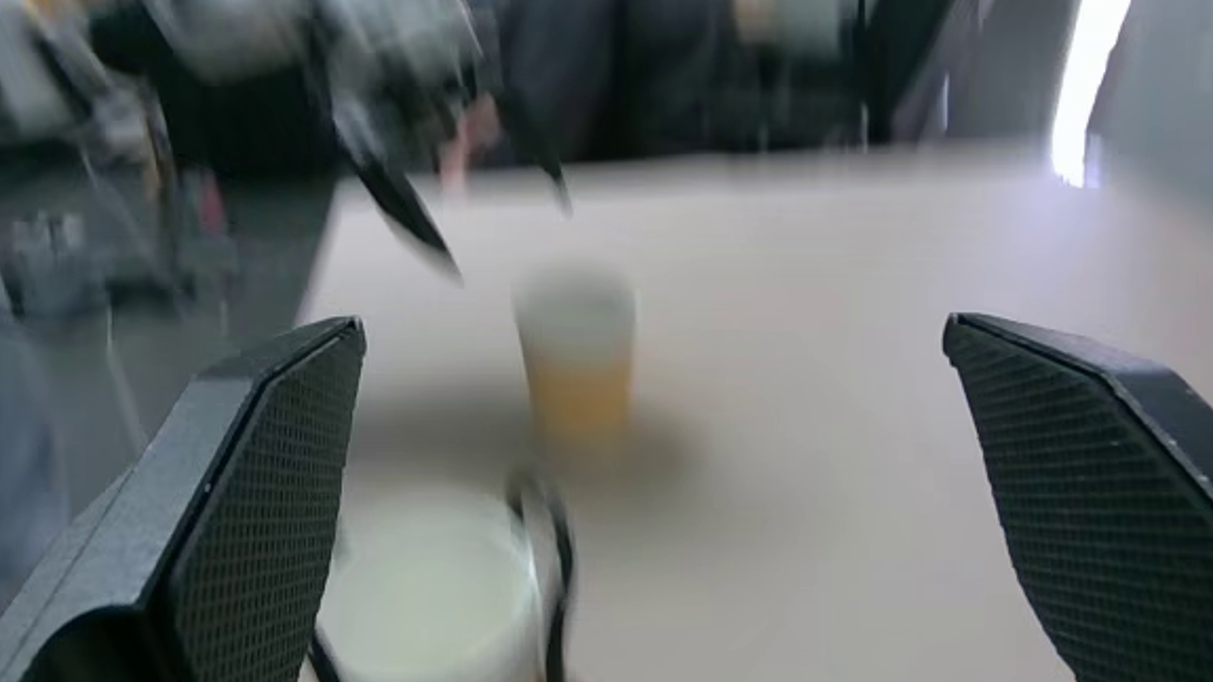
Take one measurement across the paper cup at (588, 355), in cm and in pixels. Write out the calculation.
Real span ≈ 5.8 cm
Edge pixels: (524, 355), (631, 355)
Apparent span = 631 − 524 = 107 px
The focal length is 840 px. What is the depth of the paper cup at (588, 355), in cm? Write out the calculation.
Depth = focal length × real span / apparent span = 840 × 5.8 / 107 = 45.5 cm
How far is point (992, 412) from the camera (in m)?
0.095
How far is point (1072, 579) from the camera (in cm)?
7.9
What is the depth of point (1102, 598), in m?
0.075
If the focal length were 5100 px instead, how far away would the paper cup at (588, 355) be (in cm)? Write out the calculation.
Depth = focal length × real span / apparent span = 5100 × 5.8 / 107 = 276.4 cm
